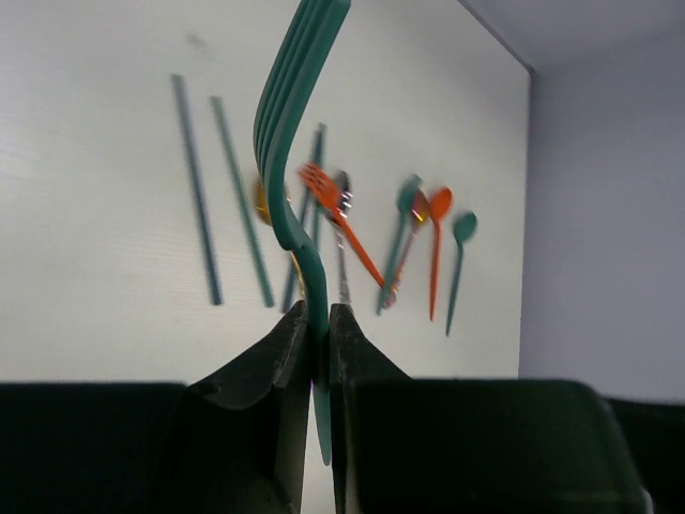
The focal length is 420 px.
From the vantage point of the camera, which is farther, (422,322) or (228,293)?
(422,322)

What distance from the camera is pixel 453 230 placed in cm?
58.6

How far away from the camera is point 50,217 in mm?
269

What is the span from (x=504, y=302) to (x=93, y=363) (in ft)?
1.965

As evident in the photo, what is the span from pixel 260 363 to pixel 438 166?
52.0cm

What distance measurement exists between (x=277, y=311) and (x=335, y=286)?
75mm

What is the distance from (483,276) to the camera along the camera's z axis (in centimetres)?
64.0

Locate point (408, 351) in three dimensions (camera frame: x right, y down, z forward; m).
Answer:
(0.086, 0.109, 0.515)

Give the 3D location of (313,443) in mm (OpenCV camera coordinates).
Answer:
(-25, 178, 410)

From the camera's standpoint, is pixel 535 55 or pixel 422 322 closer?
pixel 422 322

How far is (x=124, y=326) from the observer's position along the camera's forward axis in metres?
0.298

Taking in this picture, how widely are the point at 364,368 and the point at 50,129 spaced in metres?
0.288

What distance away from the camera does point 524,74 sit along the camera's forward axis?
2.475 feet

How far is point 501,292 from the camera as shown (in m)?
0.680

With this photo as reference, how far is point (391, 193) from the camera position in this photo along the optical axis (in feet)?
1.635

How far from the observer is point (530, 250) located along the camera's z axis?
0.784 metres

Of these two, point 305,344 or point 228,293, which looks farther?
point 228,293
